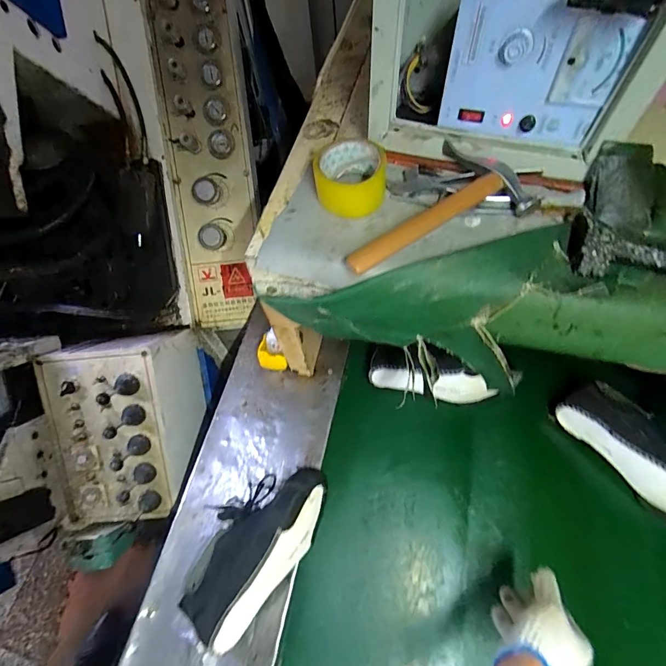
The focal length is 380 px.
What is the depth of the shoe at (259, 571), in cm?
58.4
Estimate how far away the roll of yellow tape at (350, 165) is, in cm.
48.7
